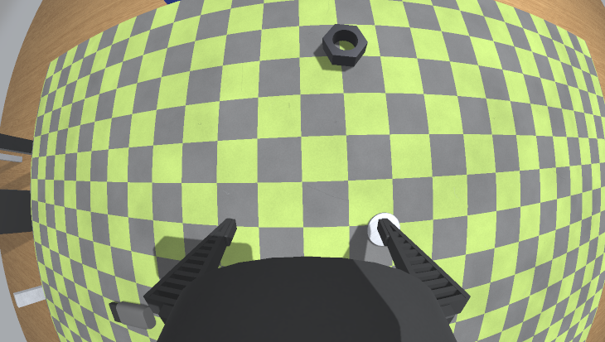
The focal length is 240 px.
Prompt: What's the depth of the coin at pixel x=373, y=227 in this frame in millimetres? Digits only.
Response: 141

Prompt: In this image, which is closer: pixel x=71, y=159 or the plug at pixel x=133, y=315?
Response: plug at pixel x=133, y=315

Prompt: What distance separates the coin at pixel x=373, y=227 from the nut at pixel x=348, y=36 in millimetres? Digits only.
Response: 127

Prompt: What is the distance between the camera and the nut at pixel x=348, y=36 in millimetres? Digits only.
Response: 146

